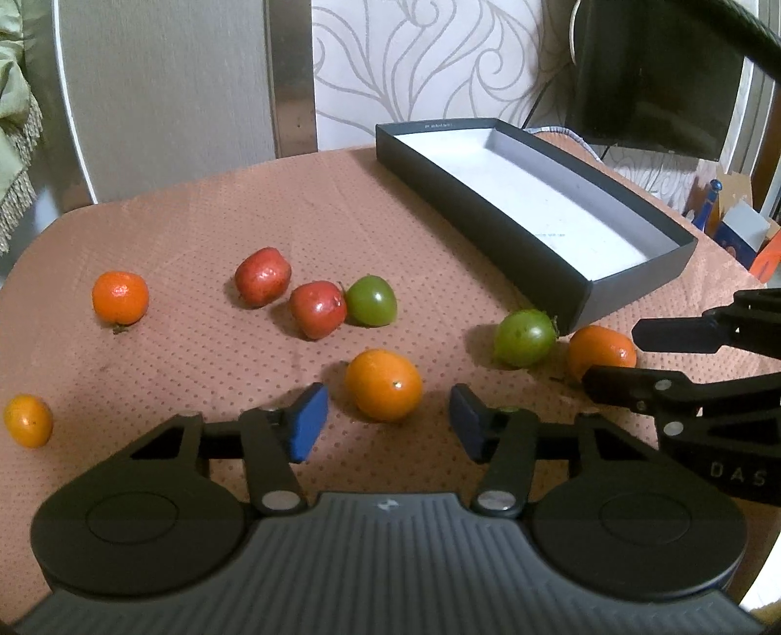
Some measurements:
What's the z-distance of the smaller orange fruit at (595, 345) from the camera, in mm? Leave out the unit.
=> 163
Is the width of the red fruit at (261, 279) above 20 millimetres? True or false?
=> true
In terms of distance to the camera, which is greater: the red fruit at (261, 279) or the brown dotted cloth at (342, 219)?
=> brown dotted cloth
